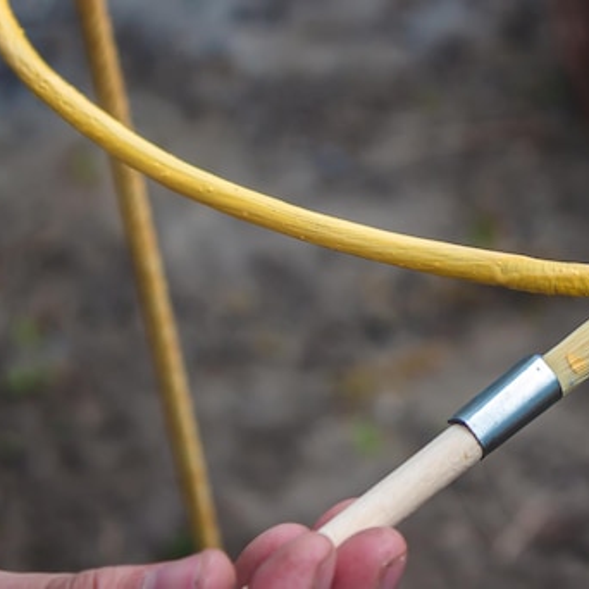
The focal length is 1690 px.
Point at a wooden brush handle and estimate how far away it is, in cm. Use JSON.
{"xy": [409, 484], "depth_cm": 41.4}
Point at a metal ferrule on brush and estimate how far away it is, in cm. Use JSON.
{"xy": [510, 403], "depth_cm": 42.0}
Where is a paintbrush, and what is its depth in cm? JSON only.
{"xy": [531, 393], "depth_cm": 42.2}
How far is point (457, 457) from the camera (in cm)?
41.5
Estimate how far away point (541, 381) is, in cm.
42.3
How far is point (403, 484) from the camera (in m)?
0.414
